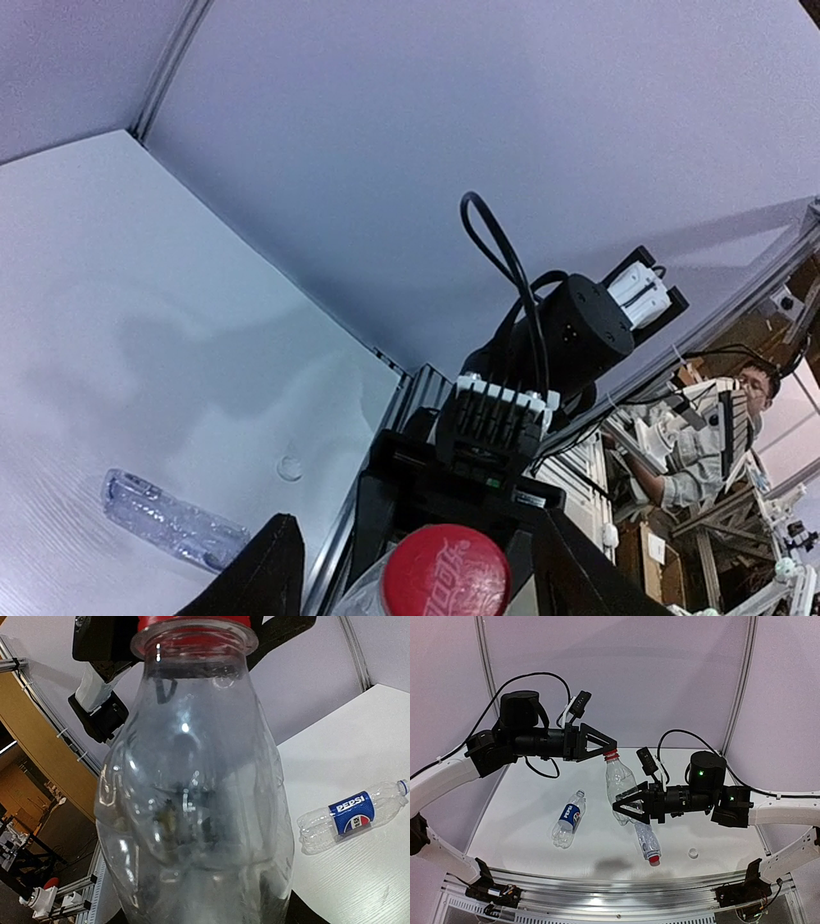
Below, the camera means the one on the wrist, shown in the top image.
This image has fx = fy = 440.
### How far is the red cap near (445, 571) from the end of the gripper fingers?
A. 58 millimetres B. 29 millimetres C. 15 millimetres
C

